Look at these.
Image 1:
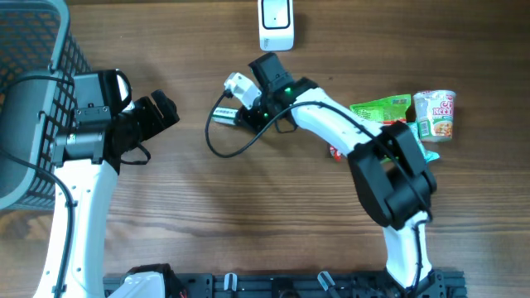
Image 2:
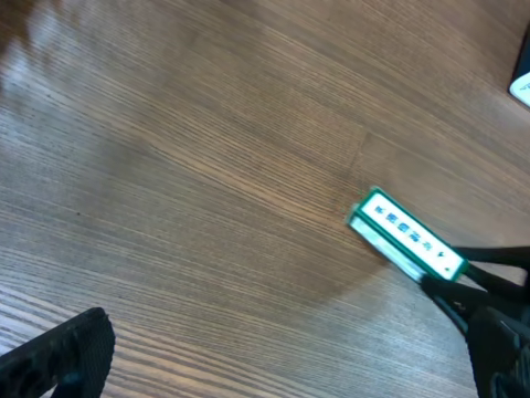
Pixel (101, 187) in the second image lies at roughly 26 centimetres from the camera.
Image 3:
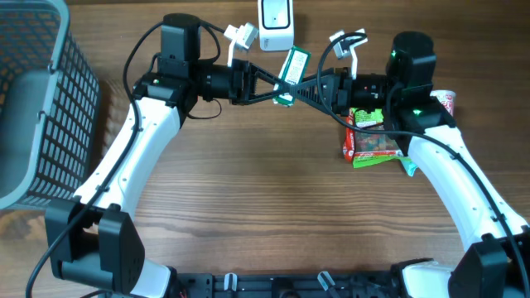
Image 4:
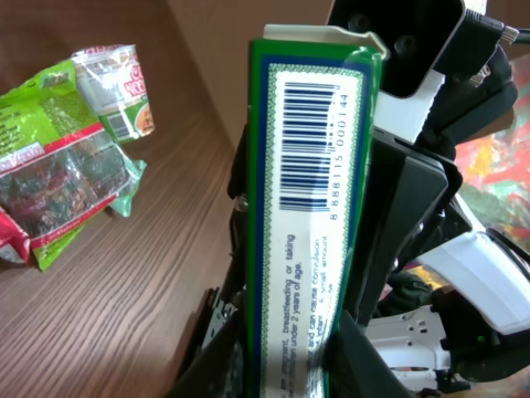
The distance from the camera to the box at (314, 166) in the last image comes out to 7 centimetres.
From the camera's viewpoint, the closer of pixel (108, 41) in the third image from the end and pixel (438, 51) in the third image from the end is pixel (108, 41) in the third image from the end.
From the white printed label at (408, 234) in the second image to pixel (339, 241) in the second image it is 6 centimetres.
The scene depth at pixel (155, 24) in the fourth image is 70 centimetres.
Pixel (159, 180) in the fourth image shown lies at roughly 58 centimetres from the camera.
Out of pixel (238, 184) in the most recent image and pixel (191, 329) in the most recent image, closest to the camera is pixel (238, 184) in the most recent image.
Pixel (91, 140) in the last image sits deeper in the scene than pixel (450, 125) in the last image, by 18 centimetres.
